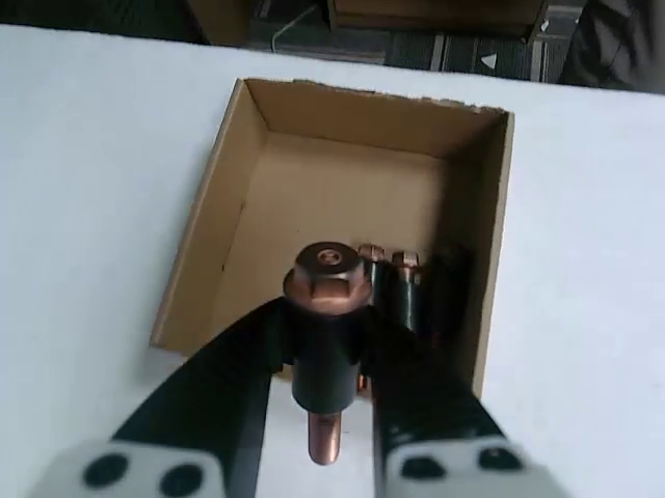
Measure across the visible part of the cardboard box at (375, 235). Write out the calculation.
Physical size ≈ 15.3 cm
Edges: (192, 211), (497, 251)
Size in the image = sqrt((497 - 192)^2 + (251 - 211)^2) = 308 px
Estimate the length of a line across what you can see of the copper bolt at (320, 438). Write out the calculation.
Physical size ≈ 1.0 cm
Edges: (309, 438), (340, 439)
Size in the image = sqrt((340 - 309)^2 + (439 - 438)^2) = 31 px
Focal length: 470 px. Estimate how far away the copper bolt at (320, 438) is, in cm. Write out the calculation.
Distance = focal length * physical size / size in the image = 470 * 1.0 / 31 = 15.2 cm
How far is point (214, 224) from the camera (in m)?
0.261
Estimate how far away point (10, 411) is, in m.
0.266
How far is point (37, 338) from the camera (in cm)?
28.1
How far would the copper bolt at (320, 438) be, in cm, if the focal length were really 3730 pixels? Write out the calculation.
Distance = focal length * physical size / size in the image = 3730 * 1.0 / 31 = 120.3 cm
